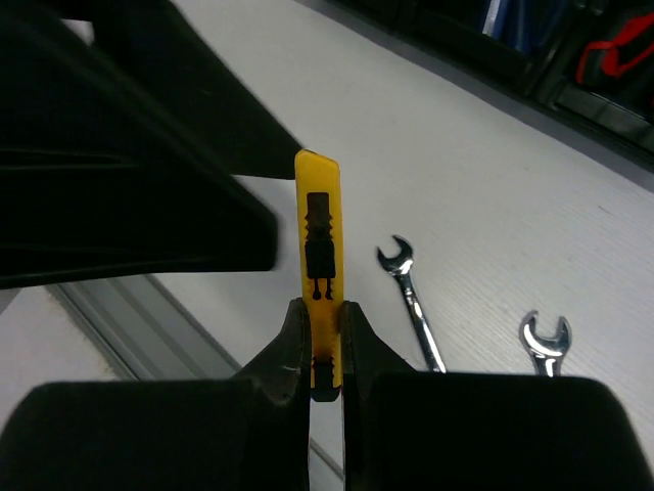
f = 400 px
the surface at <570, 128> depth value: 294 mm
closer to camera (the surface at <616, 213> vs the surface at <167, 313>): the surface at <616, 213>
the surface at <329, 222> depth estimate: 128 mm
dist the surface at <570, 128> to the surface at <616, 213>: 70 mm
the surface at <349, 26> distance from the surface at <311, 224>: 306 mm
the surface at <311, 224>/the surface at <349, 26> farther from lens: the surface at <349, 26>
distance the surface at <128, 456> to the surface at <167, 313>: 354 mm
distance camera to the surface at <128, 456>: 30 mm
